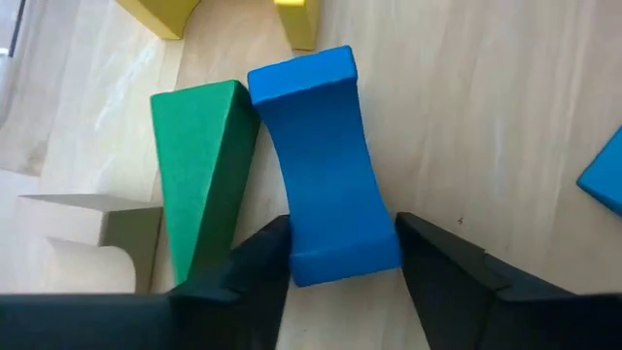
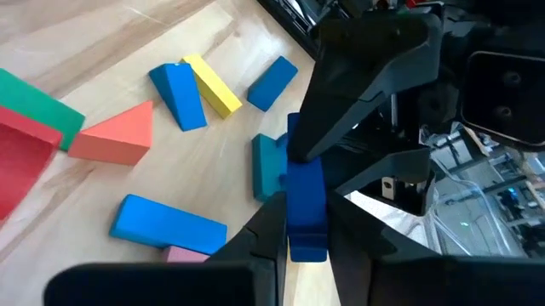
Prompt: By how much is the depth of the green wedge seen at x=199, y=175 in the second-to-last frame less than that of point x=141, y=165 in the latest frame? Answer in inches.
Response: 4.6in

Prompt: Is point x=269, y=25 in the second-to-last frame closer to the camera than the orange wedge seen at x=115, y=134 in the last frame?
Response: yes

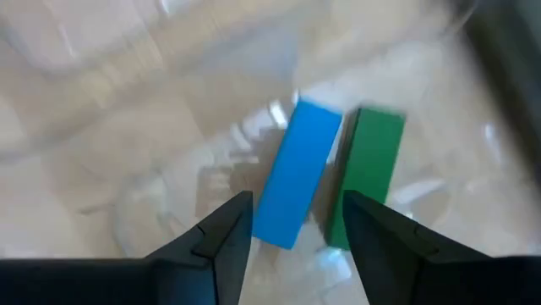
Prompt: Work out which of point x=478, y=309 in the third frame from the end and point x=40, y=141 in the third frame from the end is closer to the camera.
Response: point x=478, y=309 in the third frame from the end

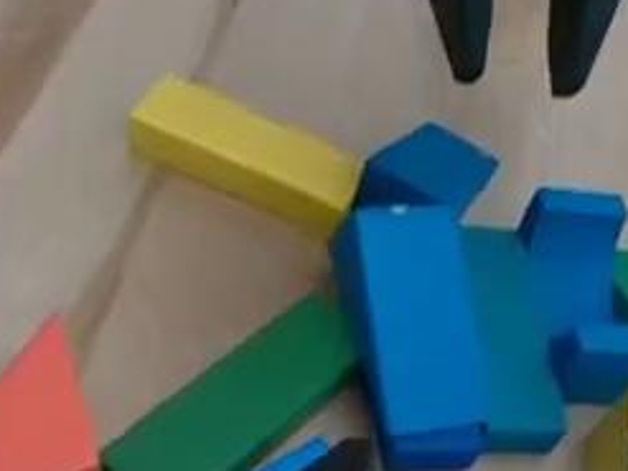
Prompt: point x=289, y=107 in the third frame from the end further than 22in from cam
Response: no

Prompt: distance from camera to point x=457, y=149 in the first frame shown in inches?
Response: 4.3in

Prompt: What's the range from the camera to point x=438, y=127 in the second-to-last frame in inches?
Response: 6.1in

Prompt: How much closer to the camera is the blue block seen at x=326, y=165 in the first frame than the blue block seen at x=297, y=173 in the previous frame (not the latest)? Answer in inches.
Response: 1.6in

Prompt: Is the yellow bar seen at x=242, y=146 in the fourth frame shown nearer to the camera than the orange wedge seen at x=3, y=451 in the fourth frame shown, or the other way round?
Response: the orange wedge

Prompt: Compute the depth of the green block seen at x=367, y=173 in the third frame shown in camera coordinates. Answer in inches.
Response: 5.5in

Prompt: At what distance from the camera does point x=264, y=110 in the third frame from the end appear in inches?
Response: 13.6in

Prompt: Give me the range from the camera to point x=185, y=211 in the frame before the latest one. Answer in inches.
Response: 6.3in

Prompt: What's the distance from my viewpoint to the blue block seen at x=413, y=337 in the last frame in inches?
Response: 8.4in

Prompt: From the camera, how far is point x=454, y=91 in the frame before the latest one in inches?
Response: 6.1in

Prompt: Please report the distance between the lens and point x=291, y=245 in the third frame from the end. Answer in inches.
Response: 3.7in

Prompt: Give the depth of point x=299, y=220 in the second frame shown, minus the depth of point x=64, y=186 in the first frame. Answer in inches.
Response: -1.1in

